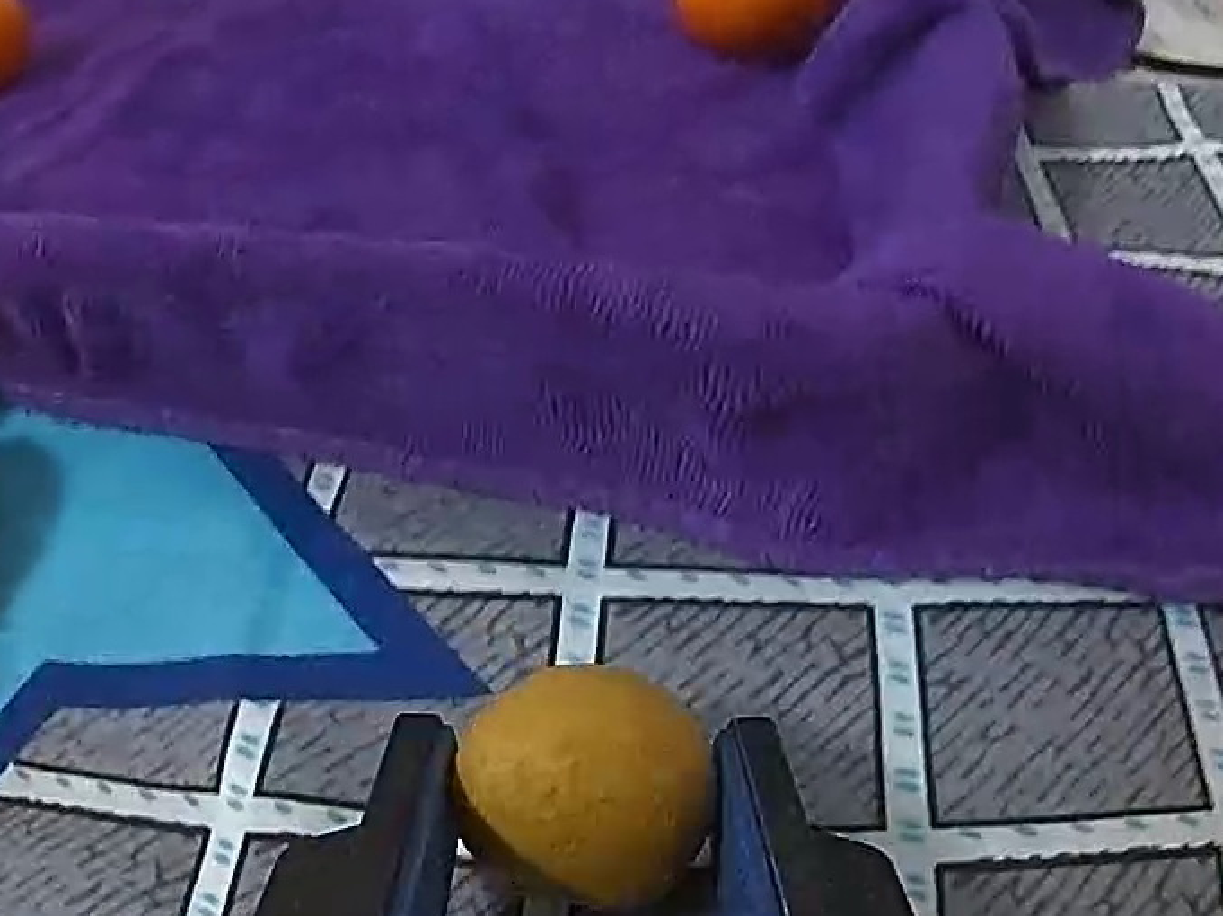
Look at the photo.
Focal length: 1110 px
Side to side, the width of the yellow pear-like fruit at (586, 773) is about 27 mm.
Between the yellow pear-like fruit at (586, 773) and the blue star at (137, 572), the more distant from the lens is the blue star.
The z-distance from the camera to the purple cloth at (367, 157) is 226 mm.
